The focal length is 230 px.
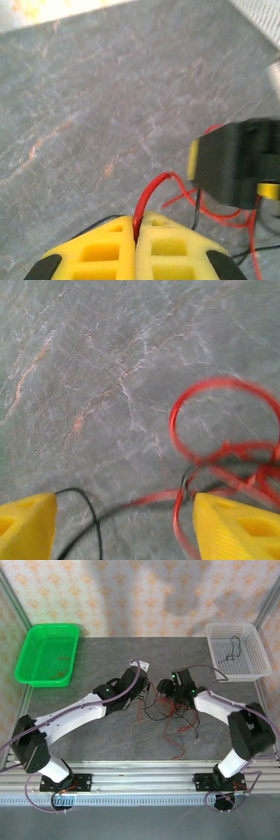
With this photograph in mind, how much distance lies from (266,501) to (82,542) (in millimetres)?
160

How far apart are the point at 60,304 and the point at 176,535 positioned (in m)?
0.244

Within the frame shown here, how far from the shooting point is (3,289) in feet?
0.981

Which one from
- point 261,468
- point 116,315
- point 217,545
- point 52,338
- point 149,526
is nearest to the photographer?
point 217,545

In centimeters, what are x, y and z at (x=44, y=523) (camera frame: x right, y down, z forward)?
(-3.4, 3.7, 7.9)

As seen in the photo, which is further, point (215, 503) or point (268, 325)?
point (268, 325)

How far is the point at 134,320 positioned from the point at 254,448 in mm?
131

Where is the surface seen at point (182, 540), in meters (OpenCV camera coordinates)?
(0.030, 0.084, 0.161)

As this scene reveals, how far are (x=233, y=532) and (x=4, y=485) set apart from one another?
300 millimetres

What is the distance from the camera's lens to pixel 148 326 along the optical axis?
180 millimetres

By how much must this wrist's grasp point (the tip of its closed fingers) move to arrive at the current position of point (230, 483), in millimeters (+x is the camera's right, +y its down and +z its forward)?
(62, 5, 53)

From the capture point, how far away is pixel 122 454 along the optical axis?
7.43 inches

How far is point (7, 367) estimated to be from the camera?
0.285 metres

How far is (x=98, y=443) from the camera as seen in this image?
0.202 m

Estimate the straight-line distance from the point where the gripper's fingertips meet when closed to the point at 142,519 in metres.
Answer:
0.094

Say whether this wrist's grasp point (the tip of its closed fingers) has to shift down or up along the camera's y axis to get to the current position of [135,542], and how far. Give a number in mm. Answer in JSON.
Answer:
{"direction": "down", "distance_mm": 62}

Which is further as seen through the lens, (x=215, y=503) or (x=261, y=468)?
(x=261, y=468)

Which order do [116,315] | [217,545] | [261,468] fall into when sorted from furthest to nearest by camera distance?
[116,315] → [261,468] → [217,545]

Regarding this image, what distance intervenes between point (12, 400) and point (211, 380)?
242 millimetres

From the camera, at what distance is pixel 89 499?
0.206 meters

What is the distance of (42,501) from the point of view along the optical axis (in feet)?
0.256

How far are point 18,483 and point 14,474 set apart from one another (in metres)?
0.013

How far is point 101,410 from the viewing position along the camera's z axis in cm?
20.1

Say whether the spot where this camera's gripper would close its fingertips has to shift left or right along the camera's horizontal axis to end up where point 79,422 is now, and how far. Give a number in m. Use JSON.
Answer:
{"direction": "left", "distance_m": 0.053}

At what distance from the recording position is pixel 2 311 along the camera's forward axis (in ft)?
0.981

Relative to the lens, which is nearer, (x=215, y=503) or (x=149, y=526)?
(x=215, y=503)

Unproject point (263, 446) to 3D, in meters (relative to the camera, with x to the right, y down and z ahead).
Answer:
(0.072, 0.015, 0.138)
